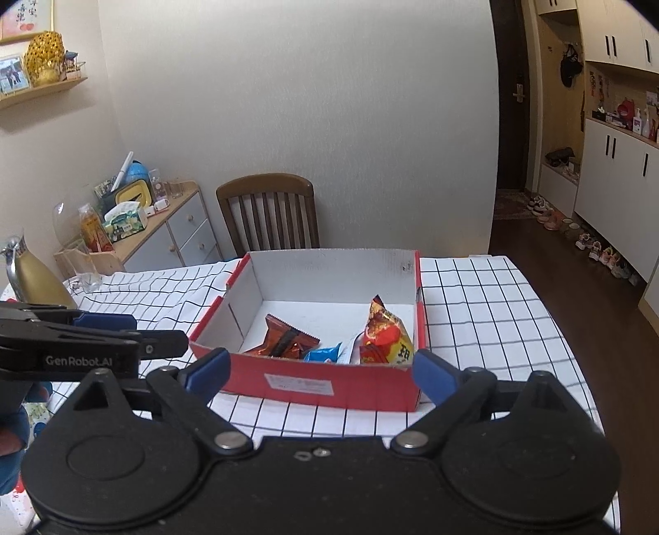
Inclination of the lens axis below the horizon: 35 degrees
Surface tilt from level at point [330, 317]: 1 degree
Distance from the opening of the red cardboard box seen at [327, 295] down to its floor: 4 in
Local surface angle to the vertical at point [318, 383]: 2 degrees
